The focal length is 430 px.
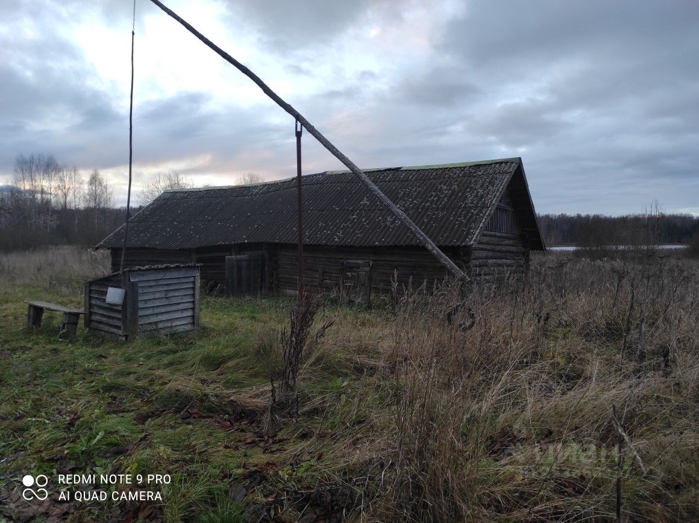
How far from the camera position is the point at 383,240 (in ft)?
41.7

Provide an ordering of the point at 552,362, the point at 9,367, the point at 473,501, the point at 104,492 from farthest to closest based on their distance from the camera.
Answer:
1. the point at 9,367
2. the point at 552,362
3. the point at 104,492
4. the point at 473,501

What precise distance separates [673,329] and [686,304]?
151 centimetres

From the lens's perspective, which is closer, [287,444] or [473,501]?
[473,501]

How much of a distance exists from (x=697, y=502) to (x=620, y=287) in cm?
535

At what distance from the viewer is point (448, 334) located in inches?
181

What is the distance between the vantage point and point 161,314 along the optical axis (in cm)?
787

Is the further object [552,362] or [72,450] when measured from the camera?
[552,362]

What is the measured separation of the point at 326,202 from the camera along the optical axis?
1614 centimetres

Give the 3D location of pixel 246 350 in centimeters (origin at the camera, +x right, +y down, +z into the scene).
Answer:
(-137, 119, 571)

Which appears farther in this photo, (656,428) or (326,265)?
(326,265)

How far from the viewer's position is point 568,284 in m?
8.80

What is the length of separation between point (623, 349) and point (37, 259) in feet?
87.0

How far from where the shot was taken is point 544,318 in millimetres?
5238

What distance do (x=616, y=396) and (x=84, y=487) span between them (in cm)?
422

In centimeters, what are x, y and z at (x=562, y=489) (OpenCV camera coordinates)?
(127, 136, 257)

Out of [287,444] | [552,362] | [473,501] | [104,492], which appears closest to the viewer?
[473,501]

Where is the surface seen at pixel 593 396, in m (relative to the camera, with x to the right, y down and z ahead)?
(2.07, 1.14, 3.65)

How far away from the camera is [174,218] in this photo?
1939 cm

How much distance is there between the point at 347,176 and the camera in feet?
57.0

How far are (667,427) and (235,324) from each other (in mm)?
7189

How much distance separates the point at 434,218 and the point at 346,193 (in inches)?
185

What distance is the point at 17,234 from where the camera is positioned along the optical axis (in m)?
32.9
